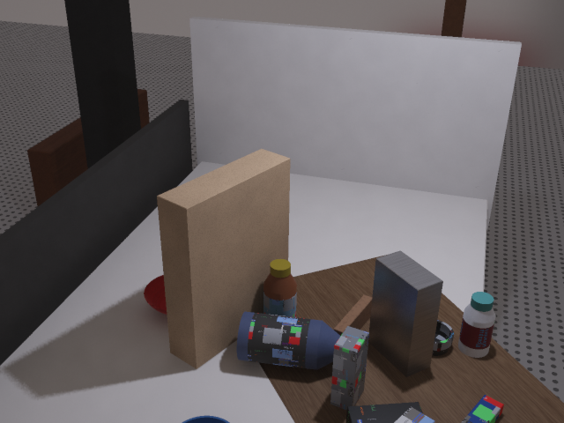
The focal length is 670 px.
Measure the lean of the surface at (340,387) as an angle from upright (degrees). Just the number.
0
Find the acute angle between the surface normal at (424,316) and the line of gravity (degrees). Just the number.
90
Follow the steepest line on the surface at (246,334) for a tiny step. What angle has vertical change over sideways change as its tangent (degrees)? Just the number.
47
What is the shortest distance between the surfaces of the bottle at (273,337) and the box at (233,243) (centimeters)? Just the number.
1.1
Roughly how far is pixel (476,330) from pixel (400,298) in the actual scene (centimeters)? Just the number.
13.5
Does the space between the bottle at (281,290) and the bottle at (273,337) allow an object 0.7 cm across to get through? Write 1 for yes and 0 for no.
1
